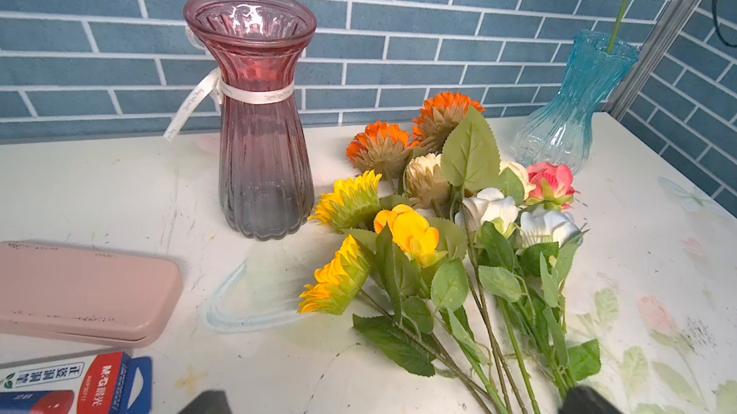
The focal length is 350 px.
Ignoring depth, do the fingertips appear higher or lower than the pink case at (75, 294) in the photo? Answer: lower
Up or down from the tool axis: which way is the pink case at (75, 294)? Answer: down
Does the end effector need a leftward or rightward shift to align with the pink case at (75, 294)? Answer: left
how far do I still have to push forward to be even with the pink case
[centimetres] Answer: 16.4 centimetres
